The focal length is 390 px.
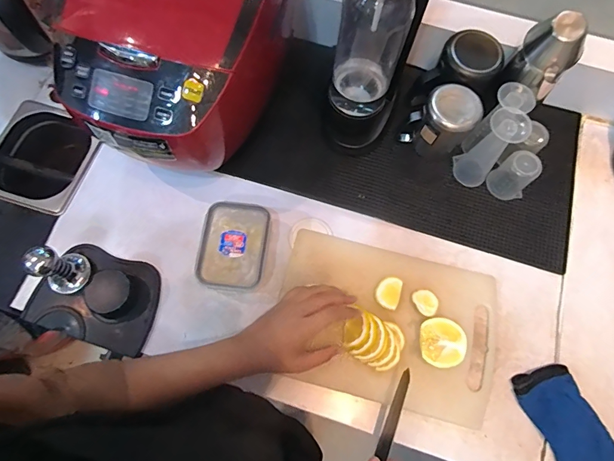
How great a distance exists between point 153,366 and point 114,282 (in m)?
0.158

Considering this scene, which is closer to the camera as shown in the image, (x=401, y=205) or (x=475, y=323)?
(x=475, y=323)

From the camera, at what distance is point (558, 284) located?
57.3 centimetres

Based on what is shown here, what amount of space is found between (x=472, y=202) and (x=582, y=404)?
1.007 ft

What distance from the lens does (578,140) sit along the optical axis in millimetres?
655

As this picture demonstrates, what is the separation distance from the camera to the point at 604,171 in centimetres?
63.5

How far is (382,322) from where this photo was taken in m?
0.525

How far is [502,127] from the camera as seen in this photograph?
0.514m

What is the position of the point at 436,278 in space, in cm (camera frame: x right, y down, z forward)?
(18.9, 7.0, 57.1)

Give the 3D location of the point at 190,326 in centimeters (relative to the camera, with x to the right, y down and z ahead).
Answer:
(-16.3, 13.5, 55.0)

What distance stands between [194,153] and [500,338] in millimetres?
489

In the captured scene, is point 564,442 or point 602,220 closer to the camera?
point 564,442

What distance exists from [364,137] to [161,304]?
401mm

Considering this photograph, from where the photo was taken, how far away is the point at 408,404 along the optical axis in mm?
514

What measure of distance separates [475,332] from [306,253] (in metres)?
0.262

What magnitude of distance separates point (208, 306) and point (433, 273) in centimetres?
33.0

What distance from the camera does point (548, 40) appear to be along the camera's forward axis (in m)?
0.513

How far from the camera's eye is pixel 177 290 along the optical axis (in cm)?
56.3

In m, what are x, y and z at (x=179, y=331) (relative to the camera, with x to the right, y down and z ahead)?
(-0.178, 0.141, 0.546)

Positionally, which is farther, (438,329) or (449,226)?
(449,226)

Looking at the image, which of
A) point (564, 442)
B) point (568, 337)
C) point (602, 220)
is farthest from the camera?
point (602, 220)

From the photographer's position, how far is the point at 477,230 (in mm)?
600

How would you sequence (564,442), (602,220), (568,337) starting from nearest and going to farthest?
(564,442), (568,337), (602,220)
